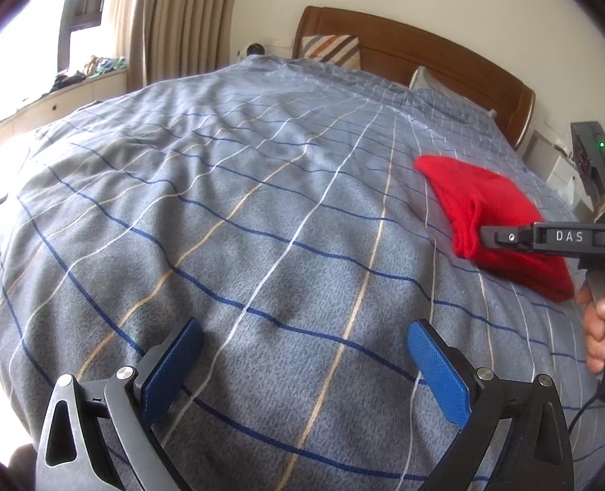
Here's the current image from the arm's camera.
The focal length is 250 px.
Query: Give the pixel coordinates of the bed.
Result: (x=234, y=207)
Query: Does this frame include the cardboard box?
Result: no
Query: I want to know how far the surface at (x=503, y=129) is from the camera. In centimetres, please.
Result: about 119.8 cm
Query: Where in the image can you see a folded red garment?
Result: (x=496, y=219)
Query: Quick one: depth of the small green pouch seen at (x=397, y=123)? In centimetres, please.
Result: small green pouch not visible
